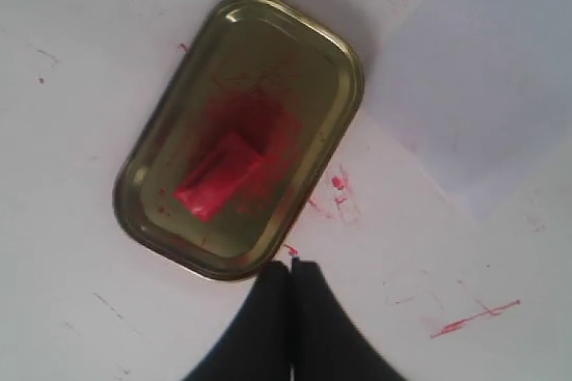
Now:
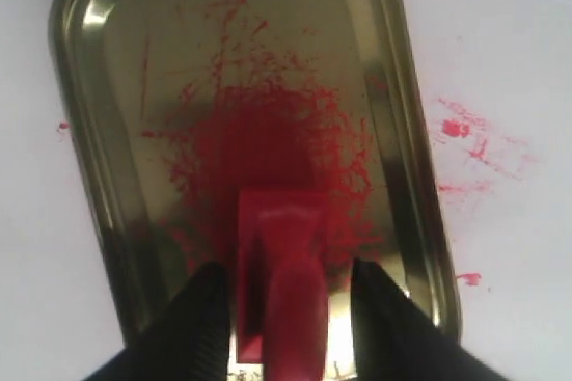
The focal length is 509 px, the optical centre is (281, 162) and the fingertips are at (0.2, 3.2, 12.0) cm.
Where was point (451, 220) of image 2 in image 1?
[304, 219]
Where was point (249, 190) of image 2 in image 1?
[235, 134]
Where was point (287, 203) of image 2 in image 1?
[246, 147]
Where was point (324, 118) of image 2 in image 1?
[287, 133]
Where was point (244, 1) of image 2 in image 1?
[295, 61]
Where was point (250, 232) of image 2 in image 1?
[223, 148]
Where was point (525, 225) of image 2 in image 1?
[332, 247]
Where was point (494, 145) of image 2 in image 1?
[347, 204]
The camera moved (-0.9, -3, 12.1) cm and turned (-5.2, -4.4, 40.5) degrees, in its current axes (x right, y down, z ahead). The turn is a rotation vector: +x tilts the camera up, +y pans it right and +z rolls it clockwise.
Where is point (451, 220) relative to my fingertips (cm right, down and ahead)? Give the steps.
In image 1: (304, 219)
Lens distortion: small
Without the rotation = (304, 219) rotated by (5.2, 4.4, -40.5) degrees = (356, 135)
Shift in x = 356 - 451 = -95 px
Pixels from centre = 356 - 281 = 75 px
Depth = (focal length * move right - pixels from centre * move ahead) / shift = (509 * (-0.9) - 75 * 12.1) / (-95) = (-458.1 - 907.5) / (-95) = -1365.6 / (-95) = 14.4 cm
Right of the camera = (x - centre x) * depth / focal length = (451 - 281) * 14.4 / 509 = 4.8 cm
Down from the camera = (y - centre y) * depth / focal length = (220 - 162) * 14.4 / 509 = 1.6 cm
Offset = (right, down, depth) - fingertips = (4.8, 1.6, 14.4) - (0.2, 3.2, 12.0) = (4.6, -1.6, 2.4) cm
Between the fingers? no
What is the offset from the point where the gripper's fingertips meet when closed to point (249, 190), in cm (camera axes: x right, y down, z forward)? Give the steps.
In image 1: (235, 134)
Lens distortion: small
Without the rotation = (235, 134) rotated by (5.2, 4.4, -40.5) degrees = (248, 115)
Shift in y = 115 - 190 = -75 px
Pixels from centre = 115 - 162 = -47 px
Depth = (focal length * move down - pixels from centre * move ahead) / shift = (509 * (-3) - (-47) * 12.1) / (-75) = (-1527 - (-568.7)) / (-75) = -958.3 / (-75) = 12.8 cm
Right of the camera = (x - centre x) * depth / focal length = (249 - 281) * 12.8 / 509 = -0.8 cm
Down from the camera = (y - centre y) * depth / focal length = (190 - 162) * 12.8 / 509 = 0.7 cm
Offset = (right, down, depth) - fingertips = (-0.8, 0.7, 12.8) - (0.2, 3.2, 12.0) = (-1.0, -2.5, 0.8) cm
Between the fingers? no
